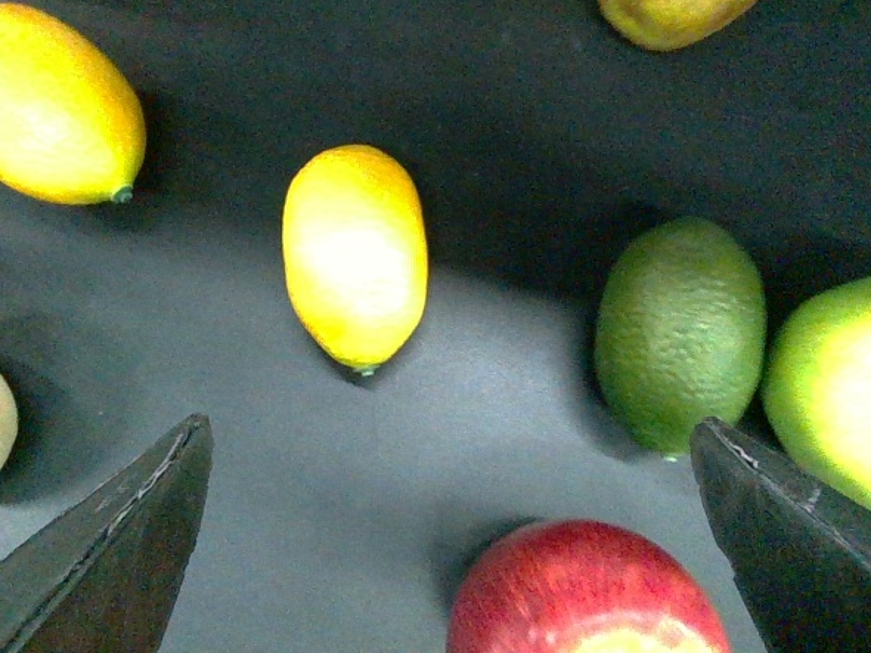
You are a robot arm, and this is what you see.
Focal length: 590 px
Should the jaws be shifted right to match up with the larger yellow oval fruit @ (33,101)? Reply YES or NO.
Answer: NO.
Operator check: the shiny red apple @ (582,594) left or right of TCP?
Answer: Right.
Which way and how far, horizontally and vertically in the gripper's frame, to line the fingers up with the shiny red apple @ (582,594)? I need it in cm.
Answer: Right 4.5 centimetres, down 8.7 centimetres.
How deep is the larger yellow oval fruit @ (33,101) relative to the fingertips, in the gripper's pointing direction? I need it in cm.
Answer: 14.0 centimetres.
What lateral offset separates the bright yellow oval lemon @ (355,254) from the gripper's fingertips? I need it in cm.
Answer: Left 2.4 centimetres.
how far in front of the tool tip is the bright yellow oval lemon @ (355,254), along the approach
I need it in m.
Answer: 0.111 metres.
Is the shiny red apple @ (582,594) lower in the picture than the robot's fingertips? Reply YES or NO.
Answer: YES.
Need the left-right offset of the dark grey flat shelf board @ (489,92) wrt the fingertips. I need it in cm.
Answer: Right 3.3 centimetres.
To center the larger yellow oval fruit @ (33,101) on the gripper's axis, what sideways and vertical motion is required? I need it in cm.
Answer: Left 13.8 centimetres, up 2.9 centimetres.
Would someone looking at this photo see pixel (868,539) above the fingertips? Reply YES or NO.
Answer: NO.
